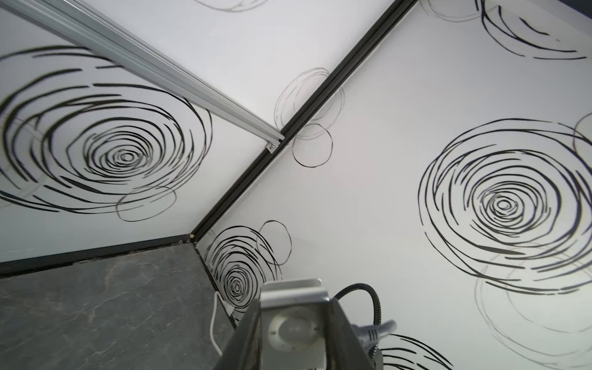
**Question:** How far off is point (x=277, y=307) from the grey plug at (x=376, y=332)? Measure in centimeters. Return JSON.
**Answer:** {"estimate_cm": 7.0}

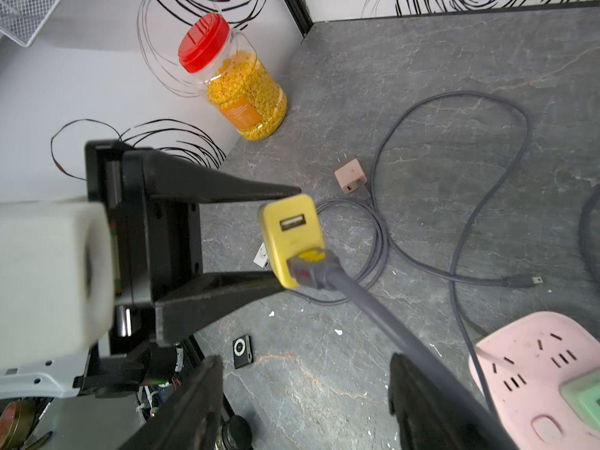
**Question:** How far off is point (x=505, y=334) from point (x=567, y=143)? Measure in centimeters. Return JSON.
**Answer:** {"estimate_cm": 22.0}

